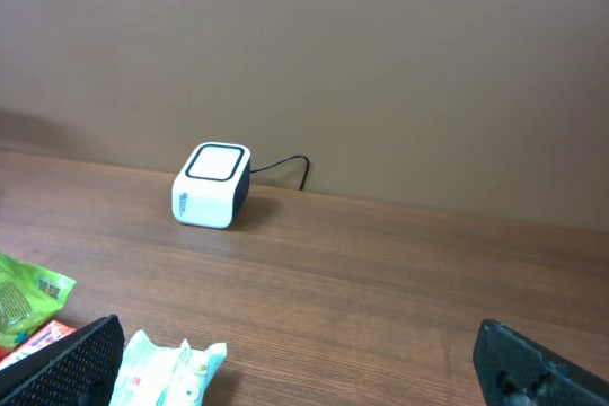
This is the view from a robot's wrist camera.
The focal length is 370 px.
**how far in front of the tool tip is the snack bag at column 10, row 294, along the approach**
It's 0.177 m.

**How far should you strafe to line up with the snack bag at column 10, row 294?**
Just about 0.249 m left.

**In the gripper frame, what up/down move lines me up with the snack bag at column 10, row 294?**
It's 0.131 m down in the gripper's frame.

